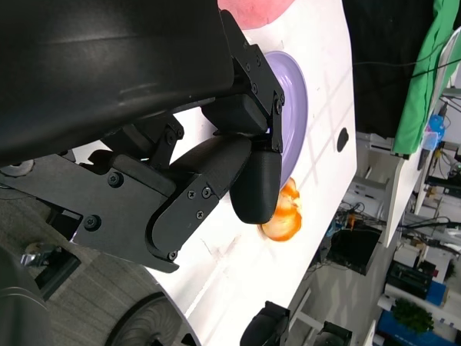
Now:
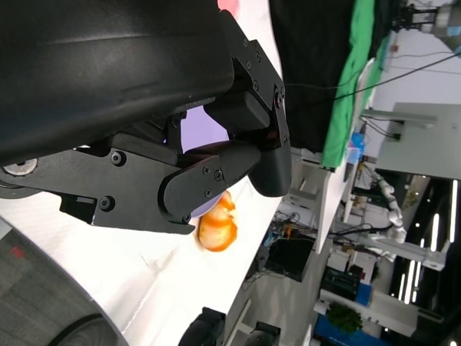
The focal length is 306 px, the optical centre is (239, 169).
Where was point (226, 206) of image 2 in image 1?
[290, 194]
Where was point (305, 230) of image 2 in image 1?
[370, 221]
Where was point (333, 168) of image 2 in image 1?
[406, 155]
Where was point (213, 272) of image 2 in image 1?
[276, 262]
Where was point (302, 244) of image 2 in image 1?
[367, 236]
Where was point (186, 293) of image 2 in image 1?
[248, 282]
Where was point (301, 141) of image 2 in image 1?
[370, 125]
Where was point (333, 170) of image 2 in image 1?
[406, 157]
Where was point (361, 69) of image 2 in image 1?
[445, 40]
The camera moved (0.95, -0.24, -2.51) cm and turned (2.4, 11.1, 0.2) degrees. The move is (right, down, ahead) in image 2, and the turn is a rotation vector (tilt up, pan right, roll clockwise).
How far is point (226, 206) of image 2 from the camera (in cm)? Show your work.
Same point in image 1: (290, 194)
Lens distortion: small
Without the rotation = (290, 194) rotated by (-2.4, -11.1, -0.2) degrees = (230, 207)
Disparity in x = 230 - 226 = 4 px, too small to triangulate
Depth by eye ≈ 53.3 cm
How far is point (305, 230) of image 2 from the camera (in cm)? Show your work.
Same point in image 1: (370, 221)
Lens distortion: small
Without the rotation = (370, 221) rotated by (-2.4, -11.1, -0.2) degrees = (305, 230)
Disparity in x = 305 - 305 = 0 px, too small to triangulate
Depth by eye ≈ 280.7 cm
